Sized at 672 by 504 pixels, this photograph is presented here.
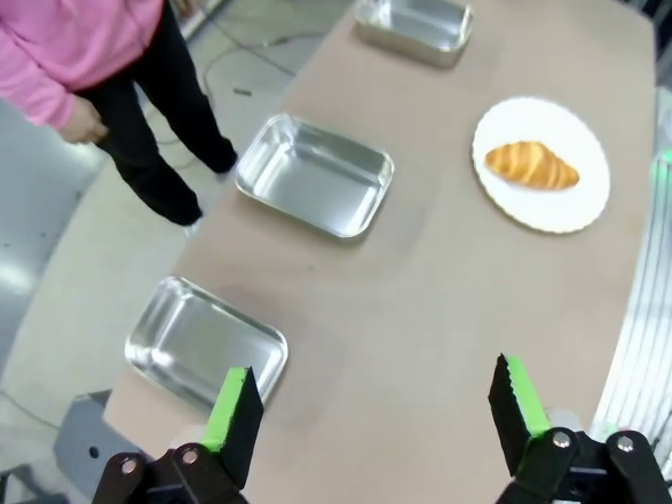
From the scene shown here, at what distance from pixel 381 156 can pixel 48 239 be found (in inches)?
68.39

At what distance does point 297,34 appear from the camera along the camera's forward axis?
179.3 centimetres

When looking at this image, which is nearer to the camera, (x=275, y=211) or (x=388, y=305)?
(x=388, y=305)

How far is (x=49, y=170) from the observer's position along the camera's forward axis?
1.693 m

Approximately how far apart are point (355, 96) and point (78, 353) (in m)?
1.498

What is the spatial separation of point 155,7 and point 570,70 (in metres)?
0.818

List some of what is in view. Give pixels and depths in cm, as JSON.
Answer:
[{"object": "bread", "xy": [530, 165], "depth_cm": 51.4}]

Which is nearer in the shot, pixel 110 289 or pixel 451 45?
pixel 451 45

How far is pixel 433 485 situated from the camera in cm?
43.5

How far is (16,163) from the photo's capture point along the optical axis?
1.726 meters

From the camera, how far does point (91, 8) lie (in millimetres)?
558

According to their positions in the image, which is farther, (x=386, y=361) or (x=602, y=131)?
(x=602, y=131)

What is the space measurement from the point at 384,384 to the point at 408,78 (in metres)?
0.460

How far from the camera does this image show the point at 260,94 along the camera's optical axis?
5.585ft

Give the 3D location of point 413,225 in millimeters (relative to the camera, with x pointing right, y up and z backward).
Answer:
(102, 36, -540)

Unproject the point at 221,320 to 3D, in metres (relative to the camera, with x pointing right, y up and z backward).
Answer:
(-0.146, -0.086, -0.511)

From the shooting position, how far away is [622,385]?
0.575 metres

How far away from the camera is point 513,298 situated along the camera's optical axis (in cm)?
50.1
